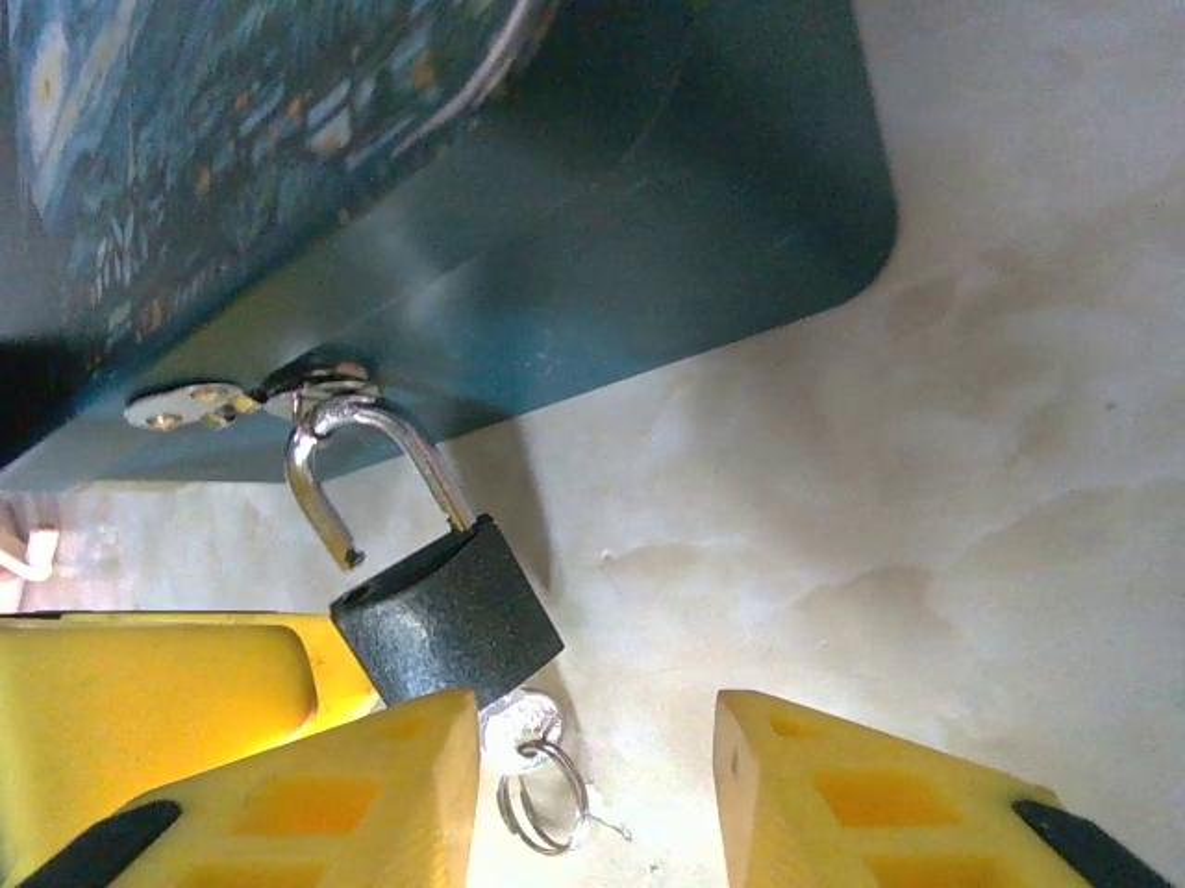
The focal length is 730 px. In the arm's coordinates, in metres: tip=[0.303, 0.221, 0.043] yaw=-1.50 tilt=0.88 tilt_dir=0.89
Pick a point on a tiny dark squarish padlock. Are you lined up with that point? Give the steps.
Tiny dark squarish padlock: at (445, 620)
Where the gripper would land if lowered vertically: (728, 684)
Error right in the picture ≈ -0.037 m
Error up in the picture ≈ 0.011 m
Picture right, in the arm's axes = (cos(yaw), sin(yaw)) = (cos(-1.50), sin(-1.50)) = (0.071, -0.997)
Picture up, in the arm's axes = (-sin(yaw), cos(yaw)) = (0.997, 0.071)
Move = error right × picture right + error up × picture up = -0.037 × (0.071, -0.997) + 0.011 × (0.997, 0.071) = (0.008, 0.038) m
Goal = tip + move = (0.303, 0.221) + (0.008, 0.038) = (0.311, 0.259) m
Length of the move = √(0.008² + 0.038²) = 0.039 m
Lined up (within 0.02 m)? 0.039 ≥ 0.02, so no
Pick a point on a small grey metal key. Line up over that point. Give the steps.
Small grey metal key: at (524, 718)
Where the gripper would land if lowered vertically: (728, 684)
Error right in the picture ≈ -0.045 m
Error up in the picture ≈ -0.012 m
Picture right, in the arm's axes = (cos(yaw), sin(yaw)) = (cos(-1.50), sin(-1.50)) = (0.071, -0.997)
Picture up, in the arm's axes = (-sin(yaw), cos(yaw)) = (0.997, 0.071)
Move = error right × picture right + error up × picture up = -0.045 × (0.071, -0.997) + (-0.012) × (0.997, 0.071) = (-0.015, 0.044) m
Goal = tip + move = (0.303, 0.221) + (-0.015, 0.044) = (0.288, 0.265) m
Length of the move = √((-0.015)² + 0.044²) = 0.046 m
Already lined up (within 0.02 m)? 0.046 ≥ 0.02, so no
